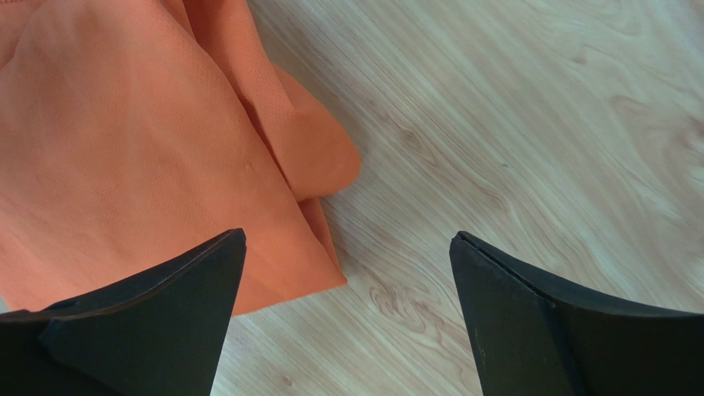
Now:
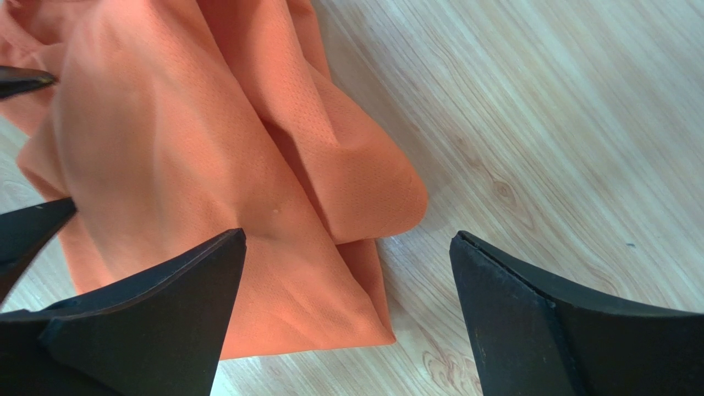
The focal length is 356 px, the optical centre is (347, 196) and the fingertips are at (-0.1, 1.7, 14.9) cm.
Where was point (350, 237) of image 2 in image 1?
[307, 194]
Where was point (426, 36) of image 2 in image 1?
[333, 21]
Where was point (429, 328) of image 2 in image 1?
[370, 265]
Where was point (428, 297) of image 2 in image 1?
[365, 238]
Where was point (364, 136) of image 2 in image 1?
[309, 106]
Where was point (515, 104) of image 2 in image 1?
[407, 68]
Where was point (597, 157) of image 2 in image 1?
[471, 101]
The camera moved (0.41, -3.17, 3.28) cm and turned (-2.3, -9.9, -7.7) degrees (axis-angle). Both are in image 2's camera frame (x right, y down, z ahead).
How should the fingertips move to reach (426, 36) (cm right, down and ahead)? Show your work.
Match in image 1: (333, 21)
Lens distortion: small
Without the rotation = (333, 21) rotated by (2.3, 9.9, 7.7) degrees = (421, 4)
Shift in y = 4 − 36 = -32 px
Pixels from centre = 4 − 196 = -192 px
Depth = (focal length × move down − pixels from centre × move ahead) / shift = (356 × (-3.17) − (-192) × 3.28) / (-32) = (-1128.52 − (-629.76)) / (-32) = -498.76 / (-32) = 15.6 cm
Right of the camera = (x − centre x) × depth / focal length = (426 − 347) × 15.6 / 356 = 3.5 cm
Down from the camera = (y − centre y) × depth / focal length = (36 − 196) × 15.6 / 356 = -7.0 cm
From the fingertips = (right, down, depth) − fingertips = (3.5, -7.0, 15.6) − (-0.1, 1.7, 14.9) = (3.6, -8.7, 0.7) cm
Between the fingers? no
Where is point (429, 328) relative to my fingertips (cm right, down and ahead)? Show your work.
Match in image 1: (370, 265)
Lens distortion: small
Without the rotation = (370, 265) rotated by (2.3, 9.9, 7.7) degrees = (424, 258)
Shift in y = 258 − 328 = -70 px
Pixels from centre = 258 − 196 = 62 px
Depth = (focal length × move down − pixels from centre × move ahead) / shift = (356 × (-3.17) − 62 × 3.28) / (-70) = (-1128.52 − 203.36) / (-70) = -1331.88 / (-70) = 19.0 cm
Right of the camera = (x − centre x) × depth / focal length = (429 − 347) × 19.0 / 356 = 4.4 cm
Down from the camera = (y − centre y) × depth / focal length = (328 − 196) × 19.0 / 356 = 7.0 cm
From the fingertips = (right, down, depth) − fingertips = (4.4, 7.0, 19.0) − (-0.1, 1.7, 14.9) = (4.5, 5.3, 4.1) cm
Between the fingers? no
